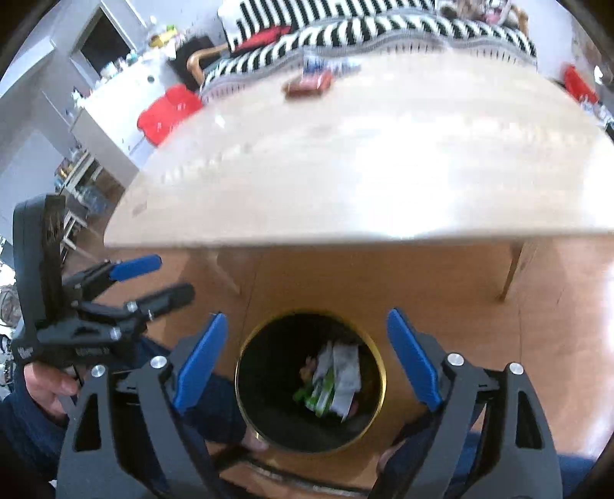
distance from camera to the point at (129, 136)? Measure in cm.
94.6

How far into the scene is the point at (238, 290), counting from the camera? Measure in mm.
738

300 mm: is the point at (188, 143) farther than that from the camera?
Yes

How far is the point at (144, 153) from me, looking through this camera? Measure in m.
1.074

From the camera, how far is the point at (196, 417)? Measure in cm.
29.5

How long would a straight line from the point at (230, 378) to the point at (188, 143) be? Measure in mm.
661

